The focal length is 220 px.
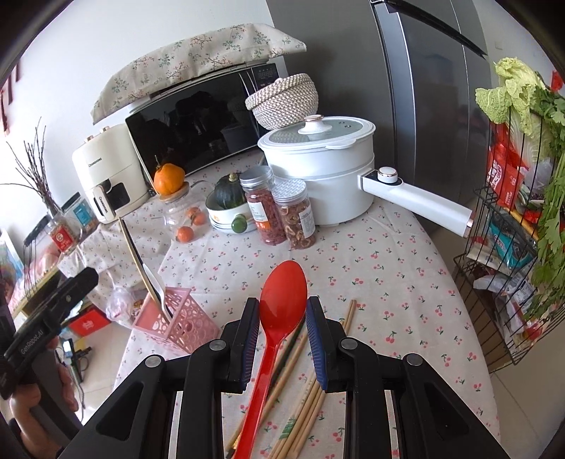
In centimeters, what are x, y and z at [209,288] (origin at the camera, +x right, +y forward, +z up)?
(-13.8, 38.2, -7.4)

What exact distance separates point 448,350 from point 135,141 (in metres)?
0.762

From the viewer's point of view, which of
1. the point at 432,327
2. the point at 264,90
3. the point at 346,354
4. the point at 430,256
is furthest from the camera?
the point at 264,90

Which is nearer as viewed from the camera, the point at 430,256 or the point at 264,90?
the point at 430,256

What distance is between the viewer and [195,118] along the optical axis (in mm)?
468

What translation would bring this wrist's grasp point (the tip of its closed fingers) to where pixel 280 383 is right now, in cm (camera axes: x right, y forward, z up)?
(-0.6, 10.4, -13.0)

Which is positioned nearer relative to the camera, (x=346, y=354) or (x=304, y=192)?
(x=346, y=354)

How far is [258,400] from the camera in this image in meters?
0.079

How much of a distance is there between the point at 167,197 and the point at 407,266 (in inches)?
20.15

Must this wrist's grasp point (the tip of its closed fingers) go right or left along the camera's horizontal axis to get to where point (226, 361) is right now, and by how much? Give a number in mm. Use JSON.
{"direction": "left", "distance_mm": 23}

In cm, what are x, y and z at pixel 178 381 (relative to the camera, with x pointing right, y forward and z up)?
(-3.8, 6.1, -4.8)

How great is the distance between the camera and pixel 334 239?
0.403 meters

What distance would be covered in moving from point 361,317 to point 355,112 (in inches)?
22.83

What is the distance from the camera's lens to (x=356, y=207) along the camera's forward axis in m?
0.394

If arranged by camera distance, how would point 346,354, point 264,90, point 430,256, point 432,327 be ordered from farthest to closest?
point 264,90 → point 430,256 → point 432,327 → point 346,354

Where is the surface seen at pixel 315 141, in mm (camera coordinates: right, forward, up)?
(50, 316, 171)

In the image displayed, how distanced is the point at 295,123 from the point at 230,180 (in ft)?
0.642

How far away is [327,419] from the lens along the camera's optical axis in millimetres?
188

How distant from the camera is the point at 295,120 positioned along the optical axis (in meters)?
0.414

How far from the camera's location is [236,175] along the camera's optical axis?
0.453 meters

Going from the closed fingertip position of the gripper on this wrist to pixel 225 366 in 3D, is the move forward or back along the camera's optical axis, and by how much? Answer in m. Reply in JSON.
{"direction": "back", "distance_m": 0.059}

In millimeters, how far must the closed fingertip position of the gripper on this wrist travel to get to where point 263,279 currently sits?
245

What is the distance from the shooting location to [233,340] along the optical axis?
0.083 meters

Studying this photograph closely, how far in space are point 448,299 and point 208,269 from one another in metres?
0.432

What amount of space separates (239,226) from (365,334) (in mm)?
283

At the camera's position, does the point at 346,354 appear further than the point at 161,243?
No

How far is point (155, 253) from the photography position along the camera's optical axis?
0.638 m
